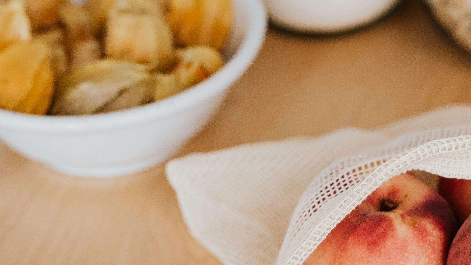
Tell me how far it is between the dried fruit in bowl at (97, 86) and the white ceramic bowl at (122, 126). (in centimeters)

Approximately 2.8 centimetres.

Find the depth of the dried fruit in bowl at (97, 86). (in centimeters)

Approximately 51.5 centimetres.

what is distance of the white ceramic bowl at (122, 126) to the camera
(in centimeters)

Approximately 50.1 centimetres.

